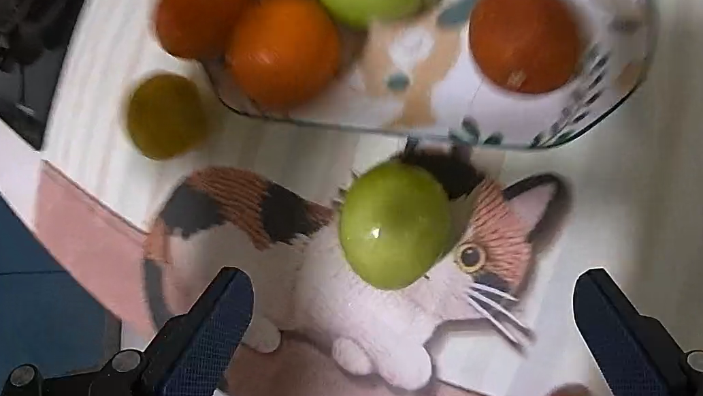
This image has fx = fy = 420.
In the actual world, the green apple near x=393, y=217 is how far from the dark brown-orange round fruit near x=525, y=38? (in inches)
3.7 inches
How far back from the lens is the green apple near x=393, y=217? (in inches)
7.1 inches
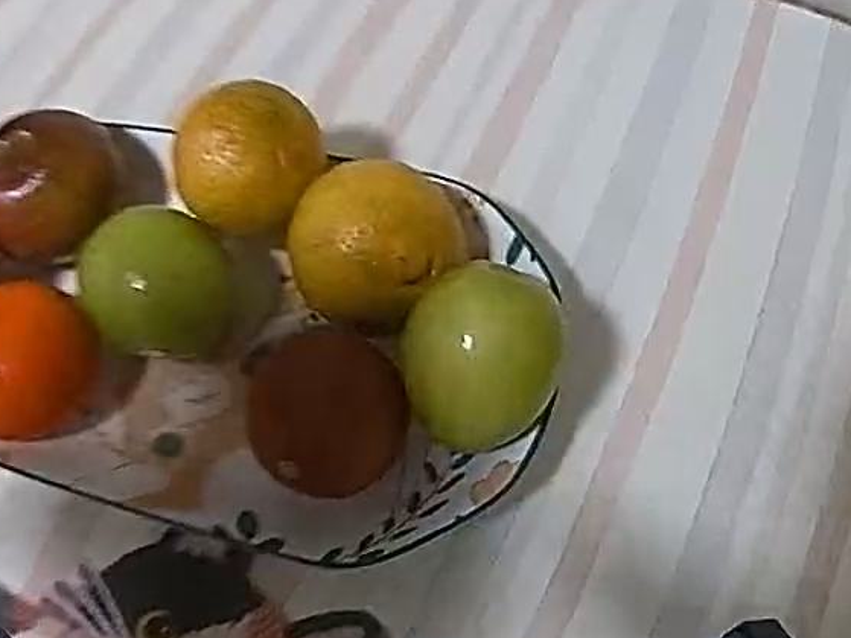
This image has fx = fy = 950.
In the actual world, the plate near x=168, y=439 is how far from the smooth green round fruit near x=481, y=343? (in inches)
5.2 inches
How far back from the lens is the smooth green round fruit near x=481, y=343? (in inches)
11.3 inches
